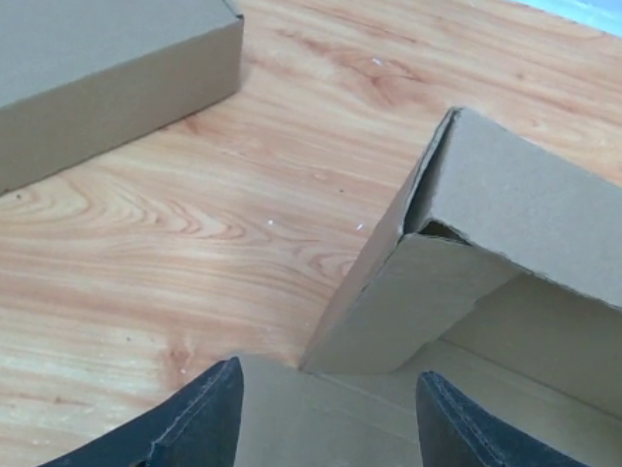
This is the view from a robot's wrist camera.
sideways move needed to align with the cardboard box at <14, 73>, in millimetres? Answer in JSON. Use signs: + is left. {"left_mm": 181}
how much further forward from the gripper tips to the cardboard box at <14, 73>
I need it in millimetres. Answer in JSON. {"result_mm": 210}
